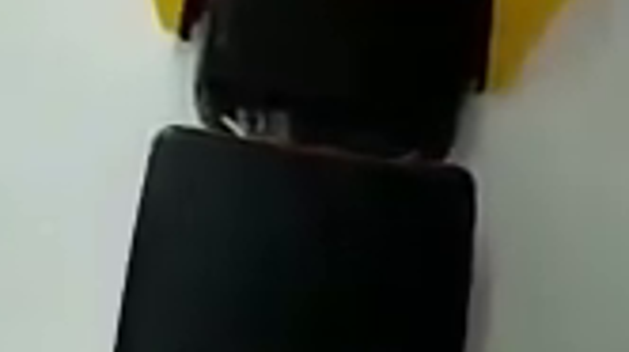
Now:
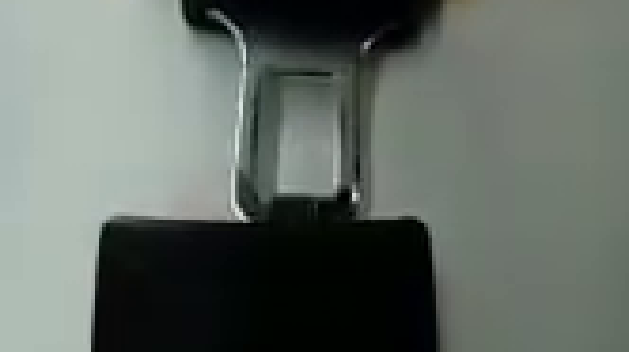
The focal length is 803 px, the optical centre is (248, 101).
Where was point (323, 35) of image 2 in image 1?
moved
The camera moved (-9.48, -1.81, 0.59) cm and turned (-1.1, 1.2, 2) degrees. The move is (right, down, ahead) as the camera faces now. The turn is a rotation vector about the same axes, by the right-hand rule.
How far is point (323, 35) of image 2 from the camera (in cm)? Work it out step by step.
Same point in image 1: it moved, so can't triangulate
Estimated depth ≈ 15.6 cm
